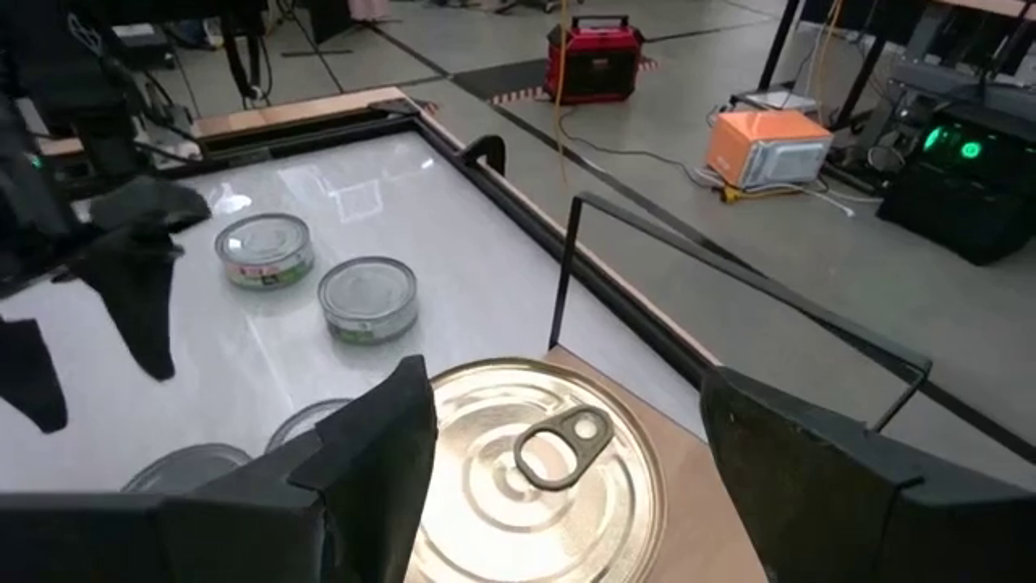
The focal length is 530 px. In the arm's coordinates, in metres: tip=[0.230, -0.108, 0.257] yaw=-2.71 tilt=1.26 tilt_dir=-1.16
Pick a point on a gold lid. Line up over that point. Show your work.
Gold lid: pixel (543, 467)
Where the gripper would land: (553, 509)
Error right in the image ~ -0.003 m
Error up in the image ~ 0.012 m
Image right, in the arm's axes = (cos(yaw), sin(yaw)) = (cos(-2.71), sin(-2.71)) = (-0.908, -0.418)
Image up, in the arm's axes = (-sin(yaw), cos(yaw)) = (0.418, -0.908)
Move = error right * image right + error up * image up = -0.003 * (-0.908, -0.418) + 0.012 * (0.418, -0.908) = (0.008, -0.010) m
New position = tip + move = (0.230, -0.108) + (0.008, -0.010) = (0.238, -0.118) m
Length of the move = sqrt(0.008**2 + (-0.010)**2) = 0.013 m
Lined up to begin with (within 0.02 m)? 0.013 < 0.02, so yes
